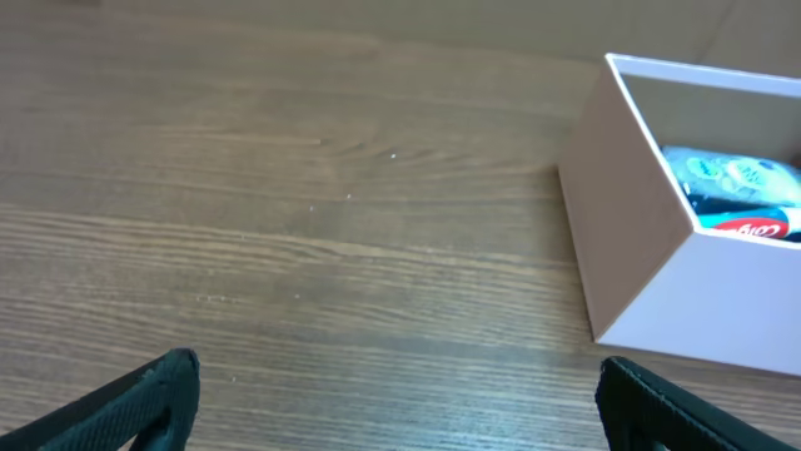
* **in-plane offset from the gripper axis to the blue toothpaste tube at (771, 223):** right by 24.6 centimeters, then down by 4.4 centimeters
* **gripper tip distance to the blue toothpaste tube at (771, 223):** 30.4 centimeters
